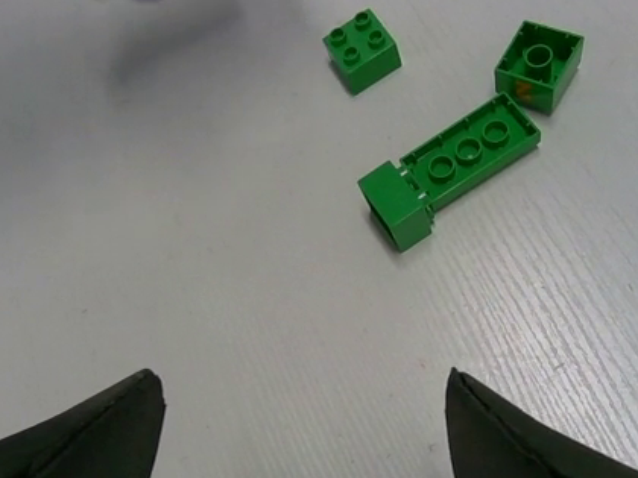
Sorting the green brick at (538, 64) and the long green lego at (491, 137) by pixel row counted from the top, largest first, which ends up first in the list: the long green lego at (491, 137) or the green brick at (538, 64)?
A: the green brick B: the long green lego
B
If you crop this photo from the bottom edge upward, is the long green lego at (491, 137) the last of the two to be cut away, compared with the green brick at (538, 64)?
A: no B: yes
A
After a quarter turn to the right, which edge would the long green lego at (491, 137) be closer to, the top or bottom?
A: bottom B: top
A
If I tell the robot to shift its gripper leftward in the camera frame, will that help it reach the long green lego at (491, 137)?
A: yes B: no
B
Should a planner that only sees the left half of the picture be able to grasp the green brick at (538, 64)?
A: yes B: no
B
